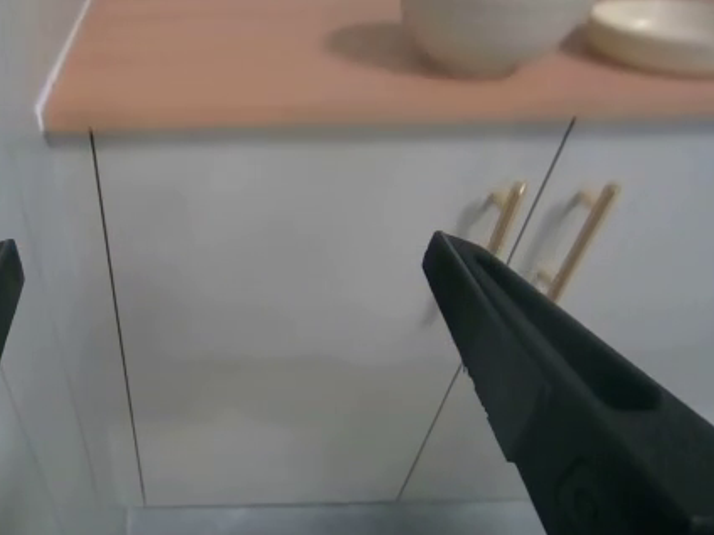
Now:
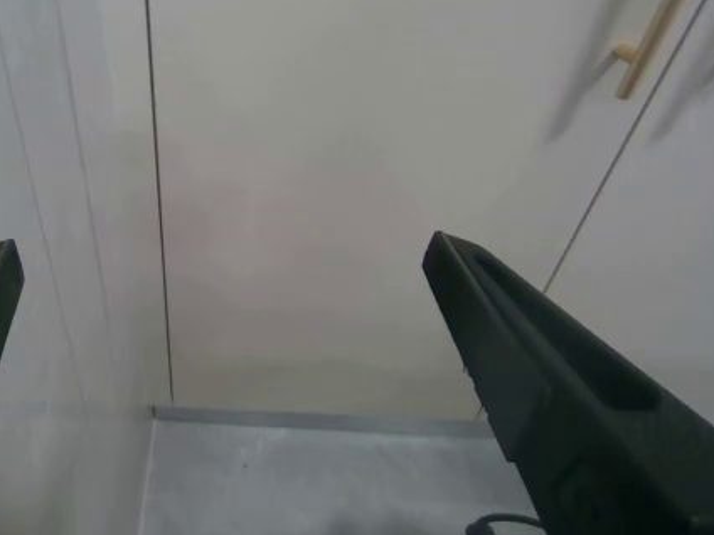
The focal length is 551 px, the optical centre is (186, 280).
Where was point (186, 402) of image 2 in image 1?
[158, 497]
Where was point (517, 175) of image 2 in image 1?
[399, 349]
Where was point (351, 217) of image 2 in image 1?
[275, 380]
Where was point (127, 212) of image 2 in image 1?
[97, 391]
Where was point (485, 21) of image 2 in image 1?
[357, 268]
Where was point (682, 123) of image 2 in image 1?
hidden
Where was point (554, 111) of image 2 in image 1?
[419, 312]
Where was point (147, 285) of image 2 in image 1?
[117, 428]
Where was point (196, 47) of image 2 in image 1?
[141, 294]
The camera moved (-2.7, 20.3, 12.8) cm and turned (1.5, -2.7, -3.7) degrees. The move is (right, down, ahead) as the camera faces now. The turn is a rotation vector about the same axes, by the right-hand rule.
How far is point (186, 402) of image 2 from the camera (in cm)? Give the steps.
In image 1: (158, 497)
Lens distortion: small
With the camera's turn undone = (158, 497) rotated by (-1.5, 2.7, 3.7) degrees = (169, 512)
Shift in y = 512 - 402 = 110 px
Pixels from centre = 512 - 280 = 232 px
Depth = (focal length * move down - pixels from centre * move ahead) / shift = (551 * 20.3 - 232 * 12.8) / 110 = (11185.3 - 2969.6) / 110 = 8215.7 / 110 = 74.7 cm
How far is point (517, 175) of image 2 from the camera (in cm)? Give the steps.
In image 1: (399, 349)
Lens distortion: small
With the camera's turn undone = (399, 349) rotated by (-1.5, 2.7, 3.7) degrees = (425, 380)
Shift in y = 380 - 175 = 205 px
Pixels from centre = 380 - 280 = 100 px
Depth = (focal length * move down - pixels from centre * move ahead) / shift = (551 * 20.3 - 100 * 12.8) / 205 = (11185.3 - 1280) / 205 = 9905.3 / 205 = 48.3 cm
